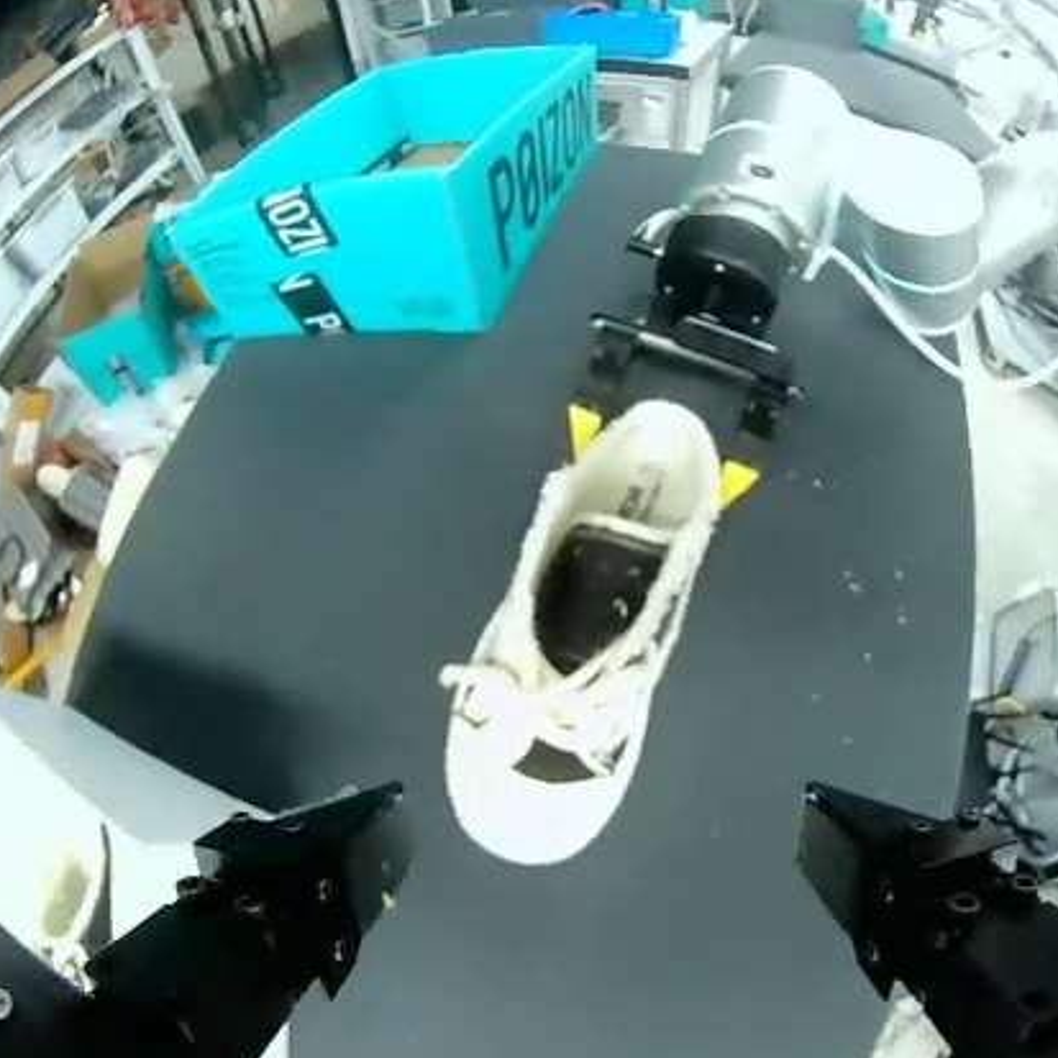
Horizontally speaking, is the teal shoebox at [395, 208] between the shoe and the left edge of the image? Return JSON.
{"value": "yes"}

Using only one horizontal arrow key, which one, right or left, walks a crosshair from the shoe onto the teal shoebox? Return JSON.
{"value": "left"}

